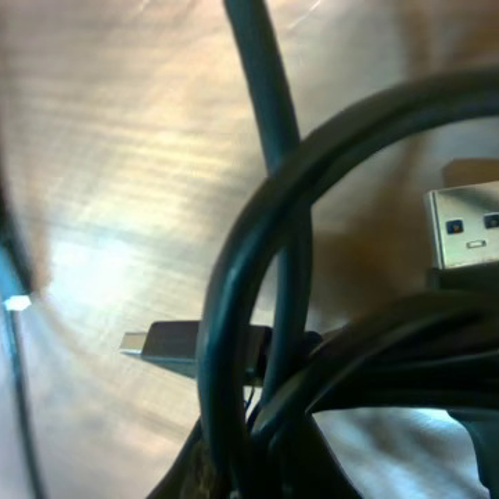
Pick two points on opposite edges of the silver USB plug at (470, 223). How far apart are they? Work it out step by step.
True size ≈ 1.3 cm
Endpoints: (465, 185), (476, 264)
Apparent size = √((476 − 465)² + (264 − 185)²) = 80 px
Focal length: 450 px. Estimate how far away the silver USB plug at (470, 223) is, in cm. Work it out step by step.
Depth = focal length × true size ÷ apparent size = 450 × 1.3 ÷ 80 = 7.3 cm
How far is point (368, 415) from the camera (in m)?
0.113
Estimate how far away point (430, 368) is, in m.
0.078
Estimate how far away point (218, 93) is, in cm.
9.9
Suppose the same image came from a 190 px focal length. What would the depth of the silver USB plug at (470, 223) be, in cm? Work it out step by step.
Depth = focal length × true size ÷ apparent size = 190 × 1.3 ÷ 80 = 3.1 cm
